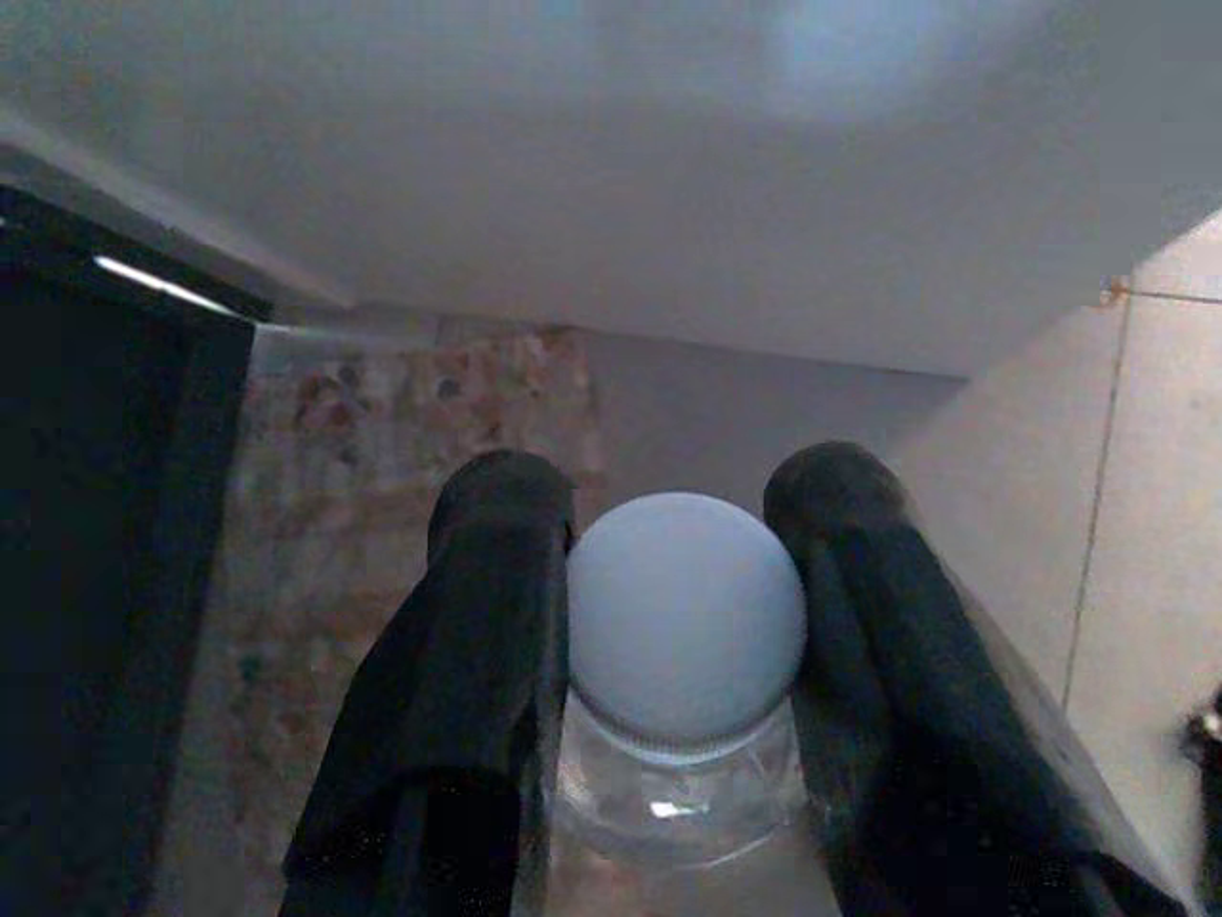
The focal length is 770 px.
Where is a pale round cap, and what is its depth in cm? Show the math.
Location: (684, 591)
Endpoints: (683, 493), (691, 745)
Apparent size = sqrt((691 - 683)**2 + (745 - 493)**2) = 252 px
Physical size ~ 2.6 cm
Distance from the camera = focal length * physical size / apparent size = 770 * 2.6 / 252 = 7.9 cm
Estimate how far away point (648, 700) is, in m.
0.076
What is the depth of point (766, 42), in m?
0.225
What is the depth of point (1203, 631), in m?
0.583
